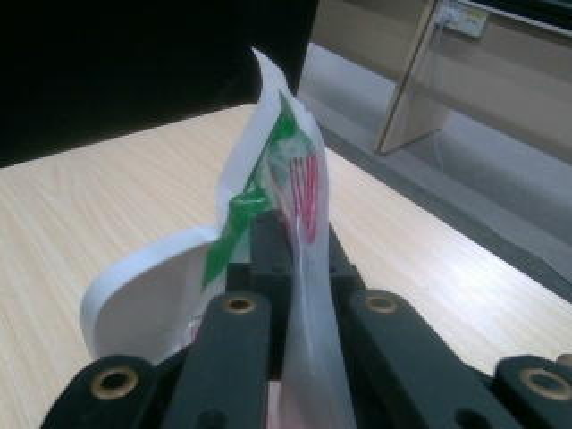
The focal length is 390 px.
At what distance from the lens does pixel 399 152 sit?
1.972 m

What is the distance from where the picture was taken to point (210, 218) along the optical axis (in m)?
0.419

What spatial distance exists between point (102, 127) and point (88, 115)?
1.82 inches

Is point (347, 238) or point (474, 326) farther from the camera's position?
point (347, 238)

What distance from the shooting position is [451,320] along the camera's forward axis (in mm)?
381

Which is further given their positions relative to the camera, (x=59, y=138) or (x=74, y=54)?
(x=59, y=138)

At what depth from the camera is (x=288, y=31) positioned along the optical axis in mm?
1195

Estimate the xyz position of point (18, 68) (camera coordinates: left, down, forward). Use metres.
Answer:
(0.454, -0.248, 0.615)

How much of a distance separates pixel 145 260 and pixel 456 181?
76.02 inches

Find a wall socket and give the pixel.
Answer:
(462,16)

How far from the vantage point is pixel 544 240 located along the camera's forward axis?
1.660 m

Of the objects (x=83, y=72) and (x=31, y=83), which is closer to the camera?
(x=31, y=83)

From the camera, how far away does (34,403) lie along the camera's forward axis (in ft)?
0.822

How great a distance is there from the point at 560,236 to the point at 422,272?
160.7 centimetres

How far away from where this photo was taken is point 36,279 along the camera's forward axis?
32.2cm

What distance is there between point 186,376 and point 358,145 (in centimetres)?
197.3

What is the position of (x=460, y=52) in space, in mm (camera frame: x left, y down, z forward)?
(-644, -602, 1507)

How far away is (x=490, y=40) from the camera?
1425mm
